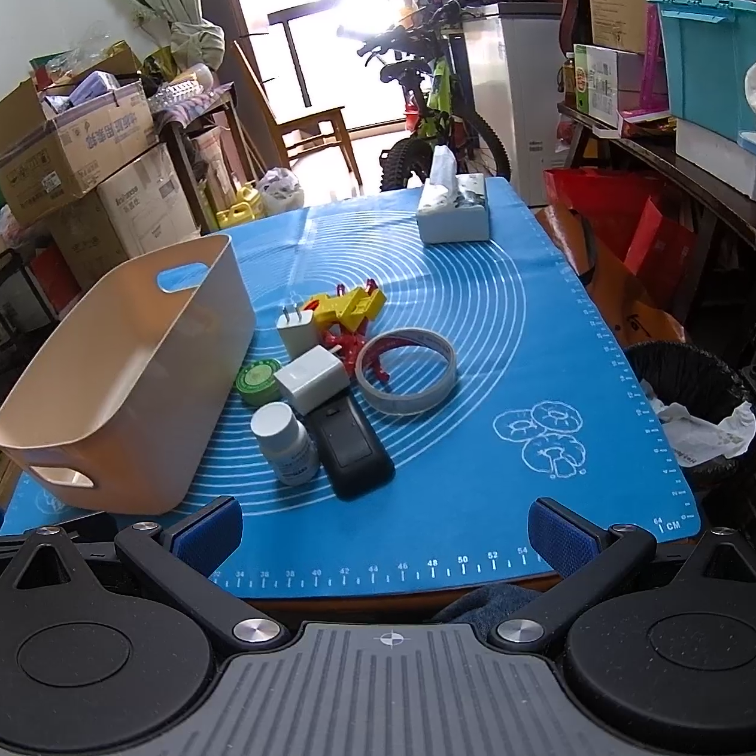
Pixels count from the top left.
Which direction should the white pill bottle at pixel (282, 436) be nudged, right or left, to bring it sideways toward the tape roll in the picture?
right
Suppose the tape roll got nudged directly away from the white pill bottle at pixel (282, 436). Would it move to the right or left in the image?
right
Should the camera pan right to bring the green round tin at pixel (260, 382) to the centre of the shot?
no
